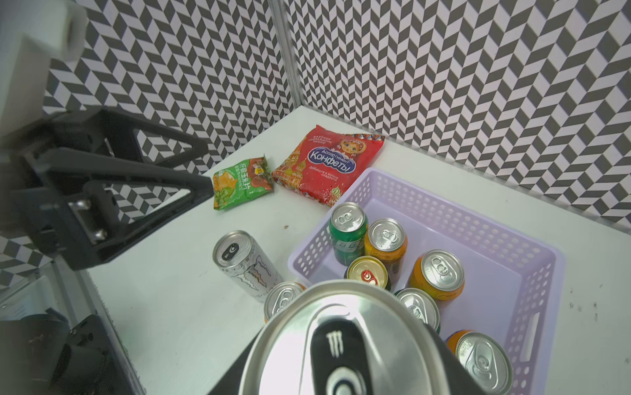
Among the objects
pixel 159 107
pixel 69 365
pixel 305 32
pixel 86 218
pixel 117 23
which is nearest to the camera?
pixel 86 218

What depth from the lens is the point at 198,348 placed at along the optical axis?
0.36 metres

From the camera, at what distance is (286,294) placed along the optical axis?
0.935 ft

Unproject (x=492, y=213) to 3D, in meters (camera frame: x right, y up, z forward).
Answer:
(0.345, -0.013, 0.472)

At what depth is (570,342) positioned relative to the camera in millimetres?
326

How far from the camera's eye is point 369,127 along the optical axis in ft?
2.15

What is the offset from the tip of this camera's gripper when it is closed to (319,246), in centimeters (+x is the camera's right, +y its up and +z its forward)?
(-2.0, -1.8, 30.3)

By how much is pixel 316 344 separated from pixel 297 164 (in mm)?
482

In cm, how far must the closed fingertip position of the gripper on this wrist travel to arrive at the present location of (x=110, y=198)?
15.1

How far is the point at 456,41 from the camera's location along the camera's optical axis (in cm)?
41.4

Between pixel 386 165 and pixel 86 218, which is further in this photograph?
pixel 386 165

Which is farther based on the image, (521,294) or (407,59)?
(407,59)

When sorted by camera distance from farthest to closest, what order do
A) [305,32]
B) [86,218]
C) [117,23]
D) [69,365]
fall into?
[305,32] > [117,23] > [69,365] > [86,218]

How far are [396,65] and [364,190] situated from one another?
28.4 cm

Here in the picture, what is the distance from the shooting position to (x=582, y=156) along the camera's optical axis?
1.319 ft

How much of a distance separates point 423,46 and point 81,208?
1.826 ft

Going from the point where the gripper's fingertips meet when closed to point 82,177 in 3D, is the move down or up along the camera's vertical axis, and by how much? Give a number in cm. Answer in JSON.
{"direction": "up", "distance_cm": 6.6}

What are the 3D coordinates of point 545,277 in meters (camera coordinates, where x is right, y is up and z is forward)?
(0.308, -0.095, 0.317)

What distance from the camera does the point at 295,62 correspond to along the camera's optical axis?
689mm

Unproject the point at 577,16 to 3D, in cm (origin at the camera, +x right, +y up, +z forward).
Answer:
(35.0, 25.4, 31.4)

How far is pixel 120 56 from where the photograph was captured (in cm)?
43.0

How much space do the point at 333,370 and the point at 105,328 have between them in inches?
21.07

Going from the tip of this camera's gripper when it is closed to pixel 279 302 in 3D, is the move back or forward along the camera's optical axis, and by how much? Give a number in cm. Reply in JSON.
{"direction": "forward", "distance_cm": 18.4}

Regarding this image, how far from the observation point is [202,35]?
51.2 centimetres

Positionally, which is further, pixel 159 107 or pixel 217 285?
pixel 159 107

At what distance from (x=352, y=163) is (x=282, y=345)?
1.573 feet

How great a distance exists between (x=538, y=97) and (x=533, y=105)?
1.4 centimetres
